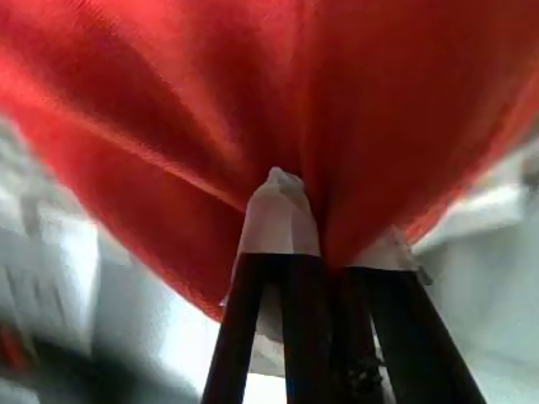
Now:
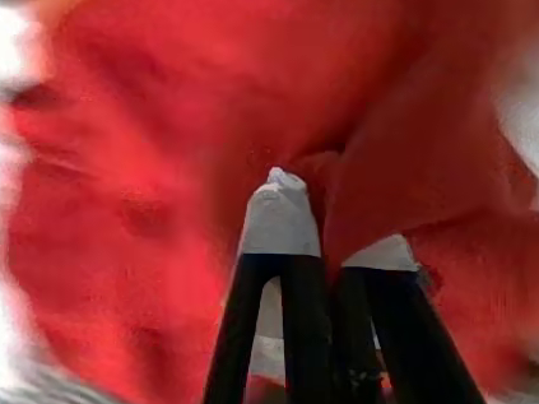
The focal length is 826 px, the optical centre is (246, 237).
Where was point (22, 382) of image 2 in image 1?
out of view
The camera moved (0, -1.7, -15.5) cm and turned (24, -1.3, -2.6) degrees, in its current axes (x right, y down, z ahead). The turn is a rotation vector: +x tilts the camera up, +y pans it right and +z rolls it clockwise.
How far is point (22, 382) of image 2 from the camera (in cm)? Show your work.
Match in image 1: out of view, so can't triangulate
Depth ~ 40.1 cm
